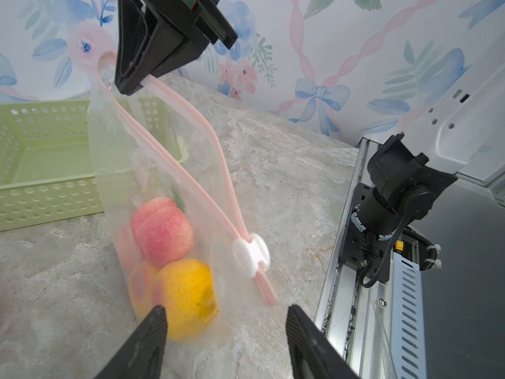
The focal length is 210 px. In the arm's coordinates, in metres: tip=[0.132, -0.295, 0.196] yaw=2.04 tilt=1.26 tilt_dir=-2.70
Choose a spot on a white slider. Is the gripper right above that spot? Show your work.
White slider: at (251, 256)
Where the gripper would land: (210, 374)
Offset right in the image ≈ 0.011 m
Offset up in the image ≈ 0.021 m
Image right, in the arm's axes = (cos(yaw), sin(yaw)) = (cos(2.04), sin(2.04)) = (-0.452, 0.892)
Image up, in the arm's axes = (-sin(yaw), cos(yaw)) = (-0.892, -0.452)
Move = offset right * image right + offset up * image up = 0.011 * (-0.452, 0.892) + 0.021 * (-0.892, -0.452) = (-0.024, 0.000) m
Target = tip + move = (0.132, -0.295) + (-0.024, 0.000) = (0.108, -0.295) m
Length of the move = sqrt((-0.024)^2 + 0.000^2) = 0.024 m
Lined up (within 0.02 m)? 0.024 >= 0.02, so no
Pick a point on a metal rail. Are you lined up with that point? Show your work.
Metal rail: at (345, 288)
Where the gripper would land: (210, 374)
Offset right in the image ≈ 0.187 m
Offset up in the image ≈ 0.092 m
Image right, in the arm's axes = (cos(yaw), sin(yaw)) = (cos(2.04), sin(2.04)) = (-0.452, 0.892)
Image up, in the arm's axes = (-sin(yaw), cos(yaw)) = (-0.892, -0.452)
Move = offset right * image right + offset up * image up = 0.187 * (-0.452, 0.892) + 0.092 * (-0.892, -0.452) = (-0.167, 0.125) m
Target = tip + move = (0.132, -0.295) + (-0.167, 0.125) = (-0.035, -0.170) m
Length of the move = sqrt((-0.167)^2 + 0.125^2) = 0.209 m
Lined up (within 0.02 m)? 0.209 >= 0.02, so no
